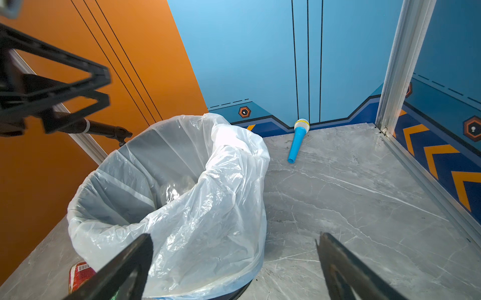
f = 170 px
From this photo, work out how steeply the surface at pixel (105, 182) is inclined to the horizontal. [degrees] approximately 69 deg
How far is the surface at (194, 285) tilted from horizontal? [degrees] approximately 86 deg
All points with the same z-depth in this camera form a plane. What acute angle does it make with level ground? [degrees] approximately 53 deg
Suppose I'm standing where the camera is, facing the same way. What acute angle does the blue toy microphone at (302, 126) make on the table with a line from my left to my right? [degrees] approximately 66 deg
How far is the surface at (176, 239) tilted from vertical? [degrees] approximately 38 deg
